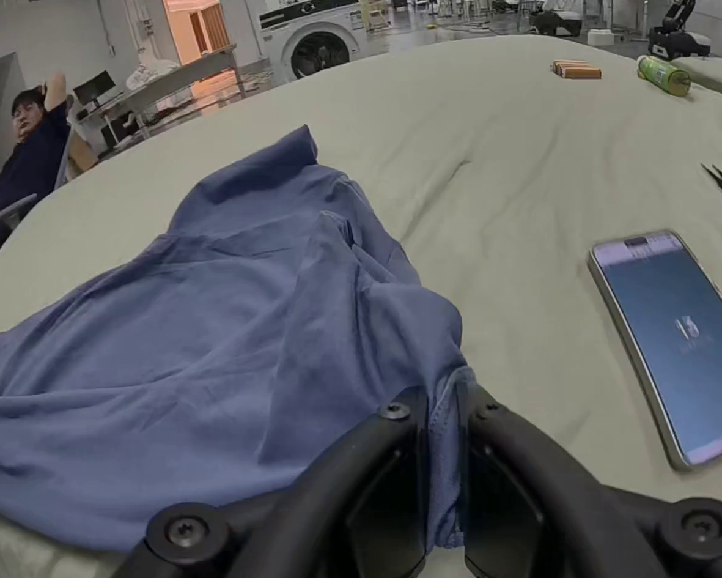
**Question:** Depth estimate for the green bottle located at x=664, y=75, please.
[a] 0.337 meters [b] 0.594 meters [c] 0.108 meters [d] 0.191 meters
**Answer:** a

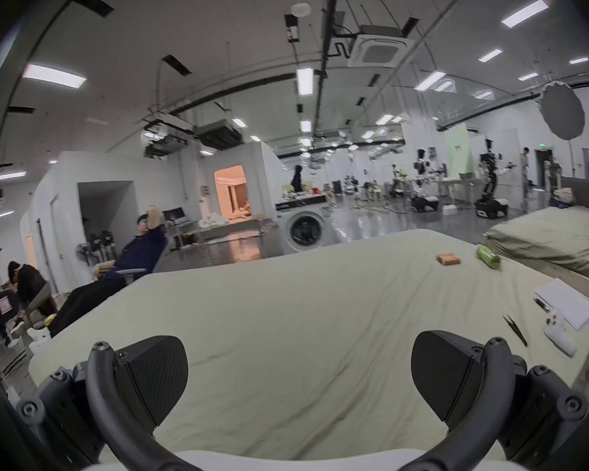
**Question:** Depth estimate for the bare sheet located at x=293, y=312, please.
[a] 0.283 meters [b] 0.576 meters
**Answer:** b

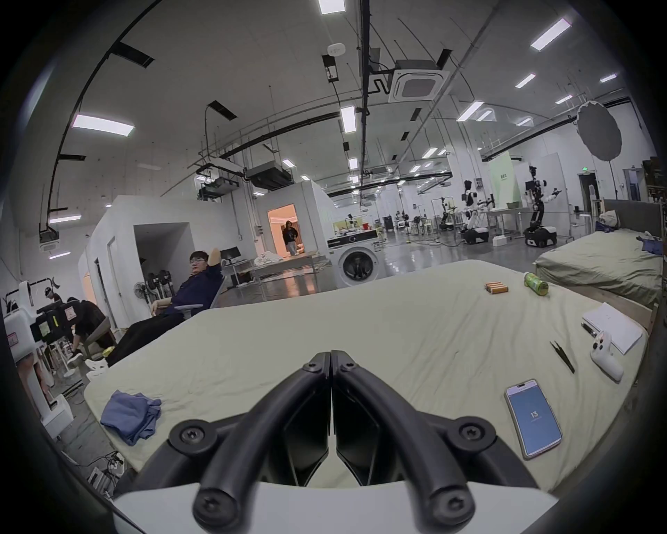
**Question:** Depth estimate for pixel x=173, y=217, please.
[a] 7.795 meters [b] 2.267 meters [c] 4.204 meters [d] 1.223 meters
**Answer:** c

